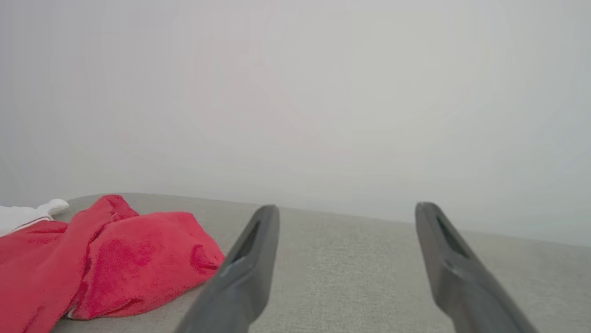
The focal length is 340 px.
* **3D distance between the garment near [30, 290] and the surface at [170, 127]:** 40 cm
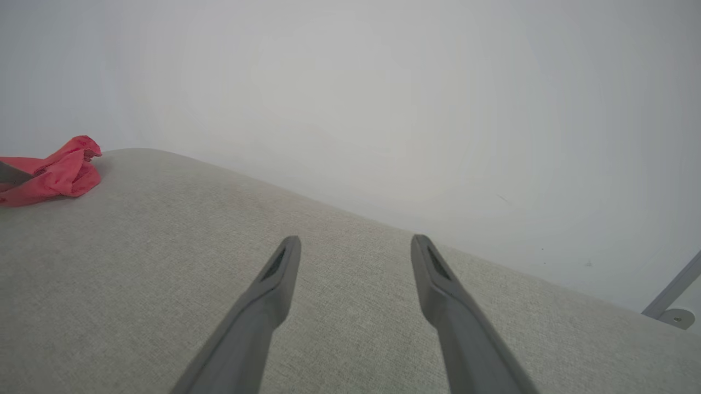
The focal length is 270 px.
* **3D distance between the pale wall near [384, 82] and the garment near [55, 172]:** 46 cm
